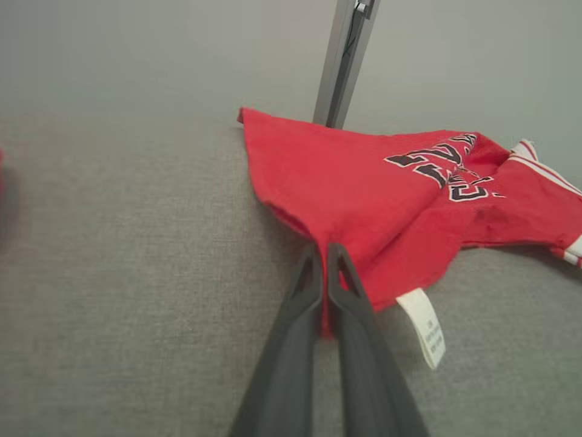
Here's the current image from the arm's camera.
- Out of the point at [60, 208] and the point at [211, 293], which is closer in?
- The point at [211, 293]
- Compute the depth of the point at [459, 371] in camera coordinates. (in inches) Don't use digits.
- Five inches
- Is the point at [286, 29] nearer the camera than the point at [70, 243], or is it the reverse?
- The point at [70, 243]
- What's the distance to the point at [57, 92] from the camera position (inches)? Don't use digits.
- Twenty-three inches
